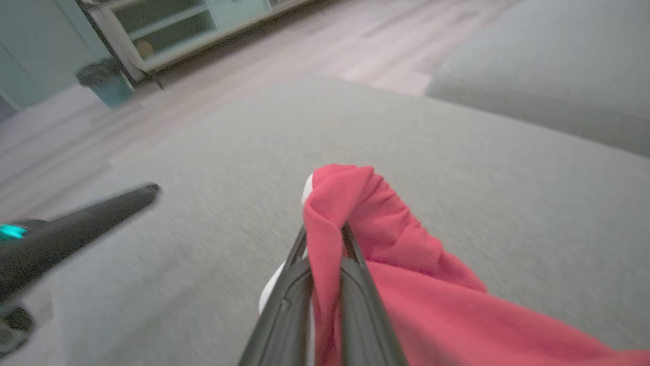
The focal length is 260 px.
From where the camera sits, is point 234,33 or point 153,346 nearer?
point 153,346

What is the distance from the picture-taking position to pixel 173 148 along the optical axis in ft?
1.148

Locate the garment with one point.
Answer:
(407, 273)

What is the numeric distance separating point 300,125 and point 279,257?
0.573 ft

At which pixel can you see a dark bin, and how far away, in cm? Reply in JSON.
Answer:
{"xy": [104, 82], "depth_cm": 161.0}

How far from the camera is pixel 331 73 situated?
4.298 ft

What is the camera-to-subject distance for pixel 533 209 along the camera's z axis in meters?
0.178

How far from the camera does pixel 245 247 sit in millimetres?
206

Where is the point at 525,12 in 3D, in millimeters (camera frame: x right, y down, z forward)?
(359, -305, 477)

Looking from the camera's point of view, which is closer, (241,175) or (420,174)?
(420,174)

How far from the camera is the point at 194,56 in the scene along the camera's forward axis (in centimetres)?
198.5

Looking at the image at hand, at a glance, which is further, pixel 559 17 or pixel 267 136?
pixel 559 17

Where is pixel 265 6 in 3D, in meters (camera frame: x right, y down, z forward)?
(-0.477, -1.401, 2.165)

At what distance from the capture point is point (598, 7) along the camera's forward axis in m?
0.427

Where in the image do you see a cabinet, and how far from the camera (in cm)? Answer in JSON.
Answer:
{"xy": [184, 23], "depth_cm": 184.4}

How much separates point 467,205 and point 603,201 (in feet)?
0.296

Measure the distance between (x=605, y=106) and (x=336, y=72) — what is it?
1113mm

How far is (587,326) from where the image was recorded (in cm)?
12.3

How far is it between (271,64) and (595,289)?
1650 millimetres

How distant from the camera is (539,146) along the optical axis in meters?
0.226
